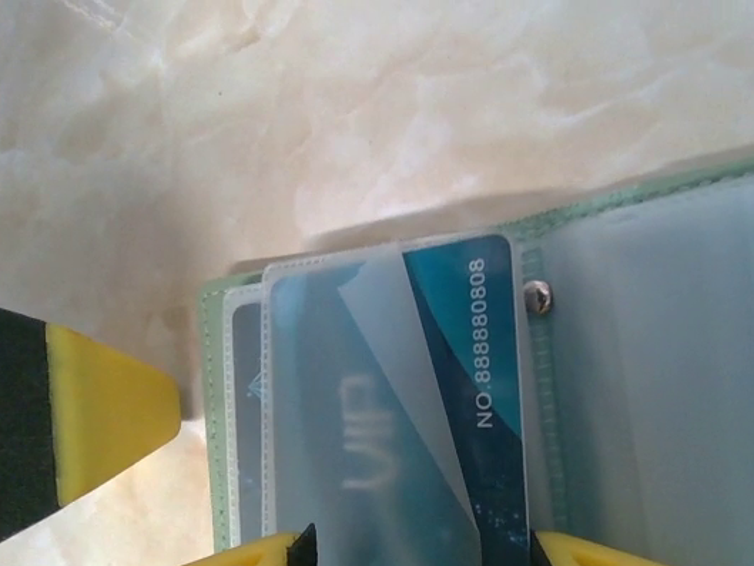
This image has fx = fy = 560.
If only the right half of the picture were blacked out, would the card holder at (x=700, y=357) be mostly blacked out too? yes
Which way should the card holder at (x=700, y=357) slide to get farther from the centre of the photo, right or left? right
